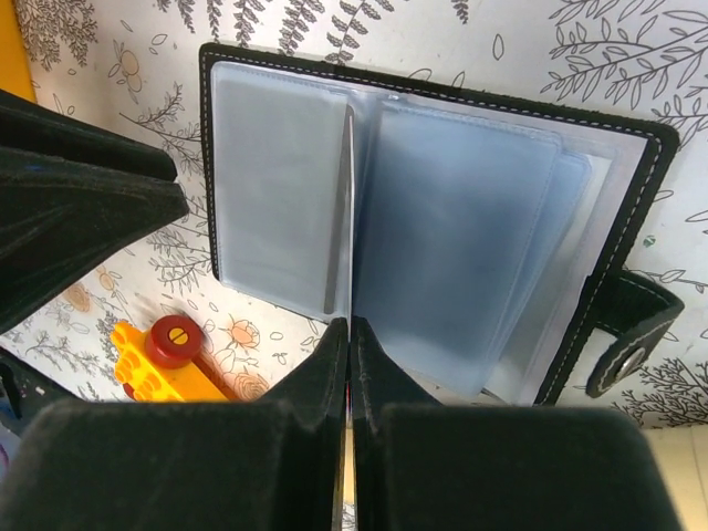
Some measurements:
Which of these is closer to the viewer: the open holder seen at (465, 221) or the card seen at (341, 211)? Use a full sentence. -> For the open holder seen at (465, 221) versus the card seen at (341, 211), closer to the camera is the open holder.
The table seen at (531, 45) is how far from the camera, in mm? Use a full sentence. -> In this image, the depth of the table seen at (531, 45) is roughly 118 millimeters.
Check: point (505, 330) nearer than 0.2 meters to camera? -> Yes
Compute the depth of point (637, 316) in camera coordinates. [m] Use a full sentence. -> Point (637, 316) lies at roughly 0.127 meters from the camera.
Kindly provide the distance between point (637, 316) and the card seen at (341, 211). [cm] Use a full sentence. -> The vector from point (637, 316) to the card seen at (341, 211) has a length of 9.9 centimeters.
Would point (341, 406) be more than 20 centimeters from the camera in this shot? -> No
